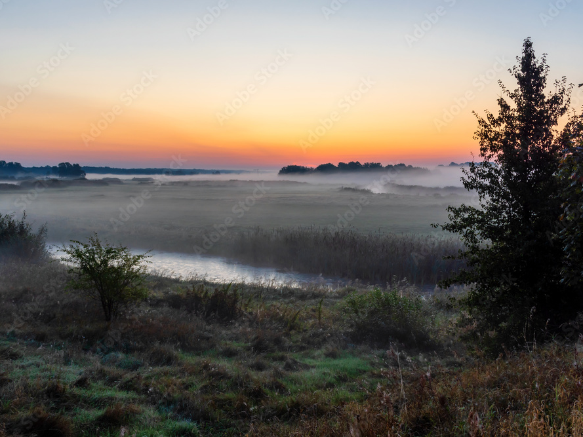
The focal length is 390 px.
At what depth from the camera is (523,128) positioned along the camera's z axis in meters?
9.79

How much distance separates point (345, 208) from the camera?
6618 cm

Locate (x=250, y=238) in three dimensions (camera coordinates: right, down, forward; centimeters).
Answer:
(-323, 158, 3092)

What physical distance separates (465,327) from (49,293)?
1346 centimetres

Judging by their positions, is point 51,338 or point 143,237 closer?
point 51,338

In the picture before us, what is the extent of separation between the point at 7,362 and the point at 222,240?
25569 mm

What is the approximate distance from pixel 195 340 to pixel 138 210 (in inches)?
2151

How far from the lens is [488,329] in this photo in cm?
949

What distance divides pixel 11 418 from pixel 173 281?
13824 millimetres

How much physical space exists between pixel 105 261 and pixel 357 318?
7720 millimetres

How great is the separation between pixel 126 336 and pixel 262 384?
4.43 m

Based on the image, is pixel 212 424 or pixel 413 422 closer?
pixel 413 422

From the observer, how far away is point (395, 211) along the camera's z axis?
63.6 metres

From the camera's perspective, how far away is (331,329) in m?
11.9

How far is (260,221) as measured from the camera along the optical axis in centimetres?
4910

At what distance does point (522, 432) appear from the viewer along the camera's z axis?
3952 mm

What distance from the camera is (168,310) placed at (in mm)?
12775

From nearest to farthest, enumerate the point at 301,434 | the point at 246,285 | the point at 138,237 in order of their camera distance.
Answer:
the point at 301,434 → the point at 246,285 → the point at 138,237

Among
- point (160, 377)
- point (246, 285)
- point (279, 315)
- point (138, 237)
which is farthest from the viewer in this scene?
point (138, 237)

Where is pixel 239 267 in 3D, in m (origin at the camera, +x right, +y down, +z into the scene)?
(-3.55, 3.38, 26.67)

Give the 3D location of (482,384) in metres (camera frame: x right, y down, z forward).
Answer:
(2.80, 2.44, 5.71)

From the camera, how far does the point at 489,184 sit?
9888 millimetres

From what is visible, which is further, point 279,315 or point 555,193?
point 279,315
